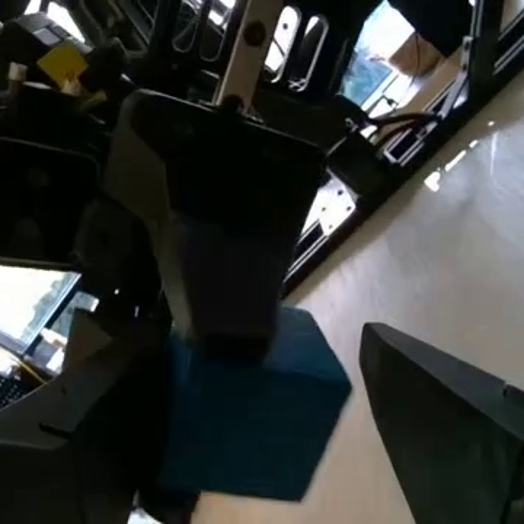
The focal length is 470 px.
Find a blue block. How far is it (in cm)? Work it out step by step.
Location: (253, 412)
Endpoints: (174, 393), (341, 409)
Apparent size = √((341 − 174)² + (409 − 393)²) = 168 px
Physical size ≈ 3.1 cm
Depth = focal length × physical size / apparent size = 470 × 3.1 / 168 = 8.7 cm
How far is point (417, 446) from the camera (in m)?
0.08
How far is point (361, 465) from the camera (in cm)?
35.2
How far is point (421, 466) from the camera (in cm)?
8.0
